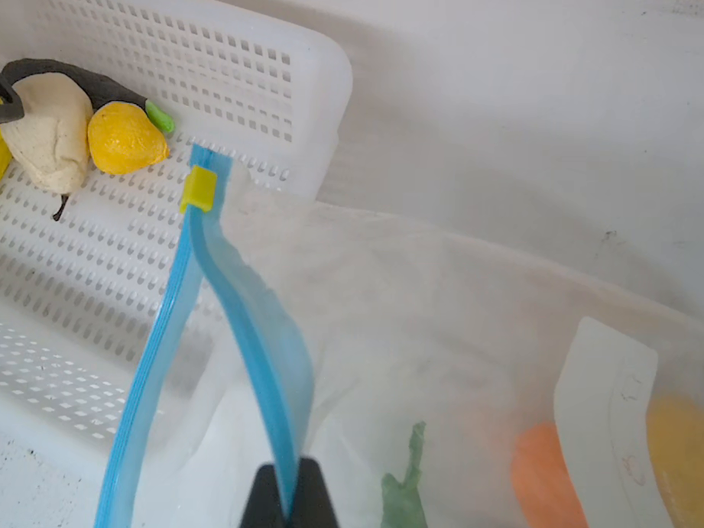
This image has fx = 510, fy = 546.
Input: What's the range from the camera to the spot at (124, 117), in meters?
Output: 0.358 meters
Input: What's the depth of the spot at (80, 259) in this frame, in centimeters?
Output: 37.7 centimeters
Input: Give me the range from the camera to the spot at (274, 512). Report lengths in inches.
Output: 3.3 inches
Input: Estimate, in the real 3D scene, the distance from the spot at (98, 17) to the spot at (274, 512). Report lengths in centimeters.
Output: 40.0 centimeters
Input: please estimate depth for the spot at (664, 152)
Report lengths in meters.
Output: 0.404 meters
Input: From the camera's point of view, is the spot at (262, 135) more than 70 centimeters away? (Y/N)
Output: N
